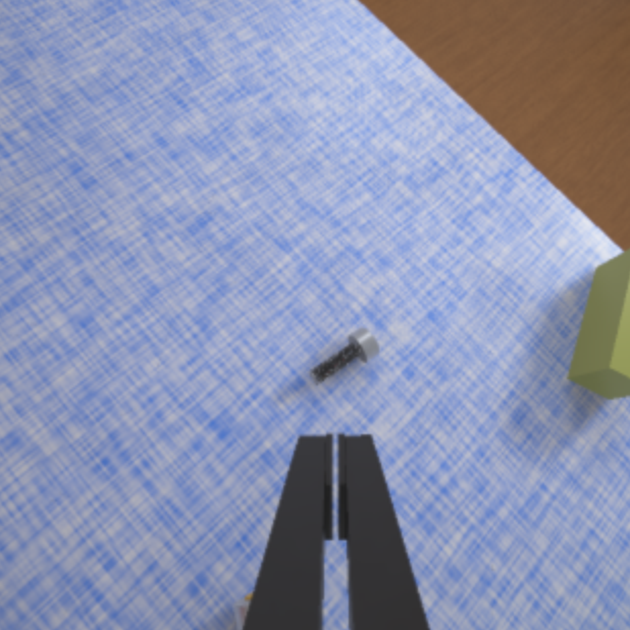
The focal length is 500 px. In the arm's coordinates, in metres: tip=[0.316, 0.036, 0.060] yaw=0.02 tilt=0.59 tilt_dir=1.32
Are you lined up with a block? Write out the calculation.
Block: pixel (624, 325)
Where the gripper would land: (297, 459)
Offset right in the picture ~ 0.149 m
Offset up in the picture ~ 0.059 m
Picture right, in the arm's axes = (cos(yaw), sin(yaw)) = (cos(0.02), sin(0.02)) = (1.000, 0.020)
Picture up, in the arm's axes = (-sin(yaw), cos(yaw)) = (-0.020, 1.000)
Move = offset right * picture right + offset up * picture up = 0.149 * (1.000, 0.020) + 0.059 * (-0.020, 1.000) = (0.148, 0.062) m
Target = tip + move = (0.316, 0.036) + (0.148, 0.062) = (0.464, 0.098) m
Length of the move = sqrt(0.148**2 + 0.062**2) = 0.160 m
Lined up (within 0.02 m)? 0.160 >= 0.02, so no
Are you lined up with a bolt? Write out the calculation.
Bolt: pixel (345, 355)
Where the gripper would land: (297, 459)
Offset right in the picture ~ 0.020 m
Offset up in the picture ~ 0.044 m
Picture right, in the arm's axes = (cos(yaw), sin(yaw)) = (cos(0.02), sin(0.02)) = (1.000, 0.020)
Picture up, in the arm's axes = (-sin(yaw), cos(yaw)) = (-0.020, 1.000)
Move = offset right * picture right + offset up * picture up = 0.020 * (1.000, 0.020) + 0.044 * (-0.020, 1.000) = (0.019, 0.044) m
Target = tip + move = (0.316, 0.036) + (0.019, 0.044) = (0.335, 0.080) m
Length of the move = sqrt(0.019**2 + 0.044**2) = 0.048 m
Lined up (within 0.02 m)? 0.048 >= 0.02, so no
